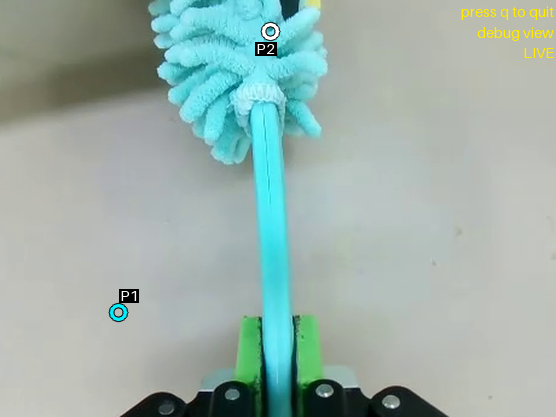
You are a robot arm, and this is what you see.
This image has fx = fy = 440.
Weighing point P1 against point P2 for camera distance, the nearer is point P2.
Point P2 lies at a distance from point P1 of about 19.1 centimetres.
